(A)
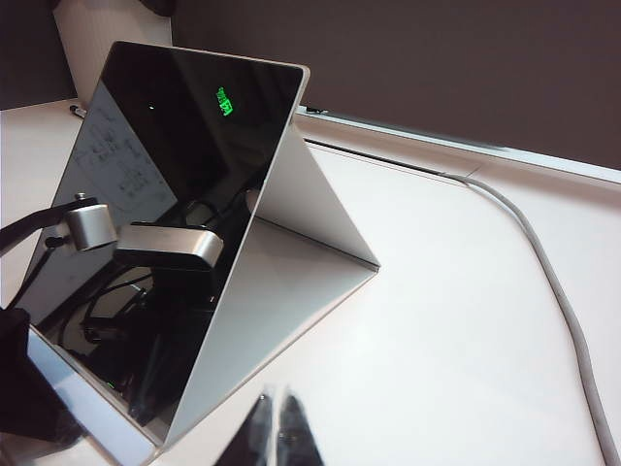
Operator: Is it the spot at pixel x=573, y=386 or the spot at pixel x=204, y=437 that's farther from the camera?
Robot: The spot at pixel x=573, y=386.
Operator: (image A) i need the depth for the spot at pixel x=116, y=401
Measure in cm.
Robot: 27.0 cm.
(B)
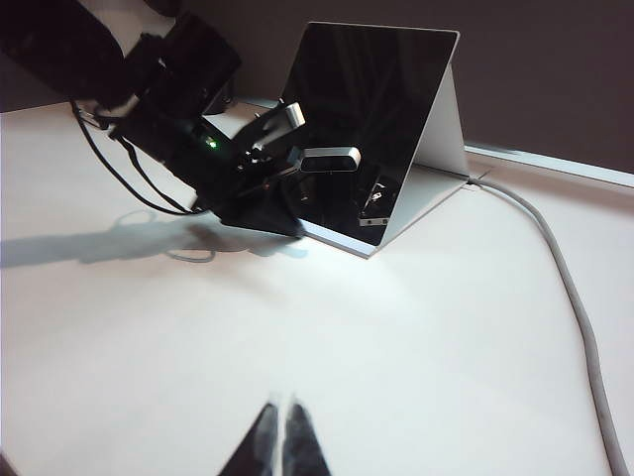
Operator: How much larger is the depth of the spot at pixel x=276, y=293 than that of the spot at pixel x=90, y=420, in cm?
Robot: 11.5 cm.
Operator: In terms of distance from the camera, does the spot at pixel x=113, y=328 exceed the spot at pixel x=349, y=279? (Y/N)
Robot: N.
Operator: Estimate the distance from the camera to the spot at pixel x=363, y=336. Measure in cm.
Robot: 33.1 cm.
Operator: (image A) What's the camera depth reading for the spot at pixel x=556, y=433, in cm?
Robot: 25.6 cm.
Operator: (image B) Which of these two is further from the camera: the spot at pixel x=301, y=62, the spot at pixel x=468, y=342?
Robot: The spot at pixel x=301, y=62.
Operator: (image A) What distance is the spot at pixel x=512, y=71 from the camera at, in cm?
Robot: 62.8 cm.
